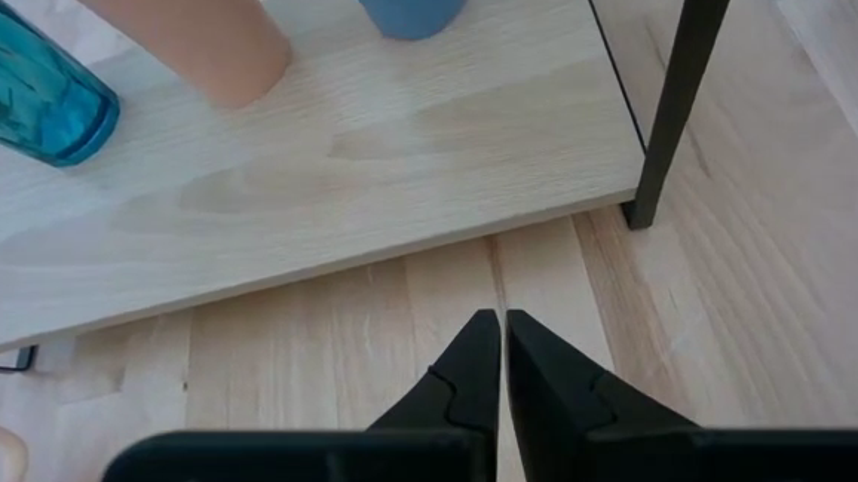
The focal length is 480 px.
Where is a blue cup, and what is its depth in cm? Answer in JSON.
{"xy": [413, 6], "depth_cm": 23.8}
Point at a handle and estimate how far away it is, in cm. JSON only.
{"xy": [3, 436], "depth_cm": 26.7}
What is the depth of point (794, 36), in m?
0.264
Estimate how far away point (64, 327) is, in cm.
26.5
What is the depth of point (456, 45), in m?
0.262
